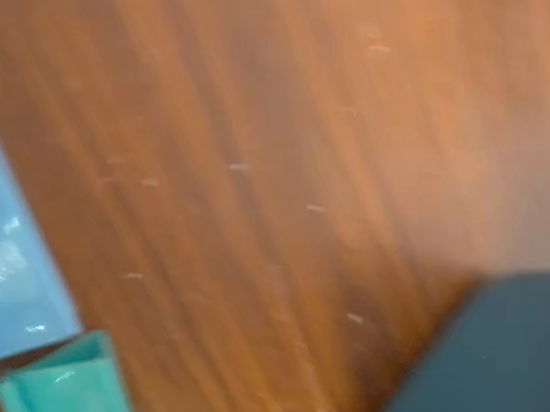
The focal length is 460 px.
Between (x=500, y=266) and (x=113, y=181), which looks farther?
(x=500, y=266)

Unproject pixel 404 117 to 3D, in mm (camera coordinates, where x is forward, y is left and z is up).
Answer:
(174, -43, 28)

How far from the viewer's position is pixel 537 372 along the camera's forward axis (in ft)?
0.47

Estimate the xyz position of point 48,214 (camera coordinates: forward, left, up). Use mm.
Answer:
(101, 53, -2)

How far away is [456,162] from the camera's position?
0.633ft

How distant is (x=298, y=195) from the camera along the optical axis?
0.15 m

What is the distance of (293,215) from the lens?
145mm

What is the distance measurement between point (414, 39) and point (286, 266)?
8.9 cm

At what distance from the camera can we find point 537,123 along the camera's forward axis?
22.5cm

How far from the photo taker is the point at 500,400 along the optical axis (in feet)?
0.46

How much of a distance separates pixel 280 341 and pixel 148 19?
0.09m

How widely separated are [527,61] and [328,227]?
4.86 inches

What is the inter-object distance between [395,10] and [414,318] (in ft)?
0.34

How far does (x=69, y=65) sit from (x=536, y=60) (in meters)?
0.20

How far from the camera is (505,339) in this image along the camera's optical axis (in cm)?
16.0

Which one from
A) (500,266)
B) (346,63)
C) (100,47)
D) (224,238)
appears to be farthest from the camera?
(500,266)

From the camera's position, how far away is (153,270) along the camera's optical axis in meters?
0.12

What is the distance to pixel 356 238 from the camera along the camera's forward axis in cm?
16.2

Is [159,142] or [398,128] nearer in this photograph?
[159,142]

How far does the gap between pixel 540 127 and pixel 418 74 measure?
8.1cm

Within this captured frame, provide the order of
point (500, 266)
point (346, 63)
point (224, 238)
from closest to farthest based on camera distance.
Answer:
point (224, 238)
point (346, 63)
point (500, 266)

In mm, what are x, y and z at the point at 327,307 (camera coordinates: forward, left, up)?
(155, -16, -32)

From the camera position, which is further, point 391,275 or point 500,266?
point 500,266
